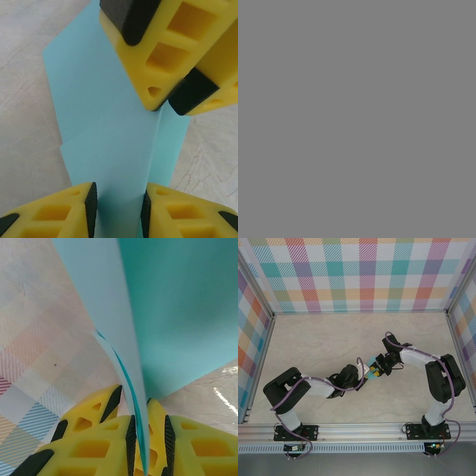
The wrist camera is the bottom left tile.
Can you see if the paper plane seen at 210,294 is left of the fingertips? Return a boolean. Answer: False
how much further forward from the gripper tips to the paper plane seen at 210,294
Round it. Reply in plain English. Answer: In the pointing direction, the distance still to close between the jaws and the paper plane seen at 210,294 is 2 cm.
